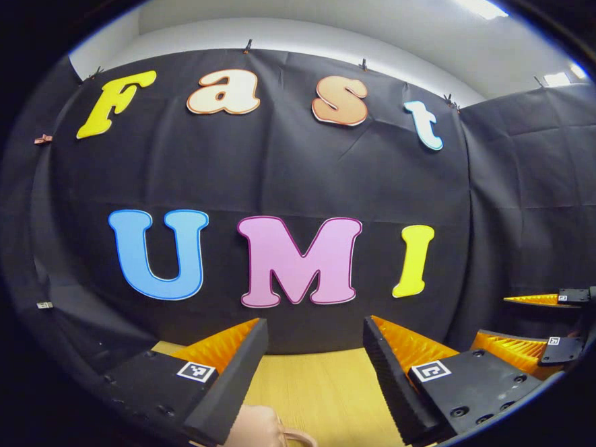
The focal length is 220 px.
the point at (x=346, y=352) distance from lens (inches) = 26.6
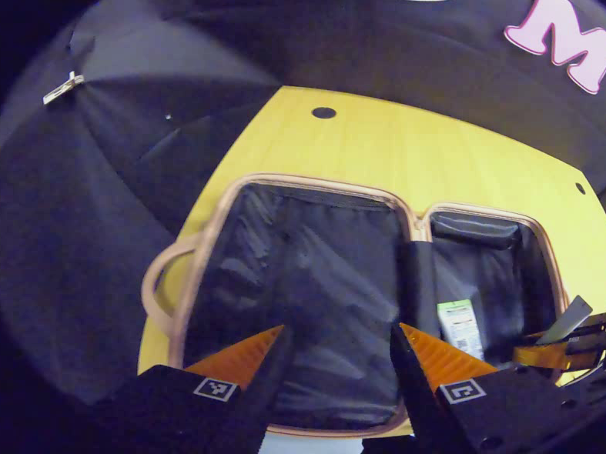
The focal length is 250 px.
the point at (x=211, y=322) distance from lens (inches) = 8.9
